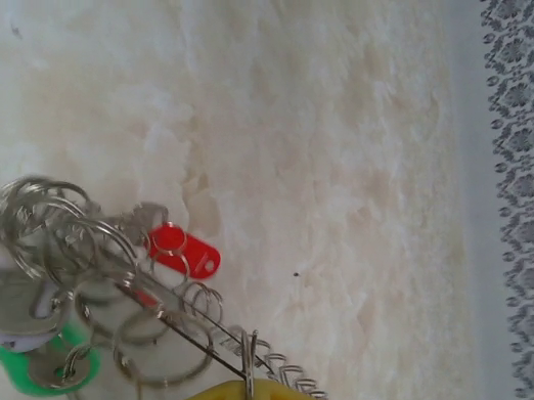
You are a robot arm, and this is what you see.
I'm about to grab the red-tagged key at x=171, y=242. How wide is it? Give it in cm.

Something like 2cm.

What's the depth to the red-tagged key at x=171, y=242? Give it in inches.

About 9in from the camera.

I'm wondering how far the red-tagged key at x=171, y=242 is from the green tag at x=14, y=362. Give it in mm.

That's roughly 95mm.

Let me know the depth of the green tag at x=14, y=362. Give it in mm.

Depth: 174mm.

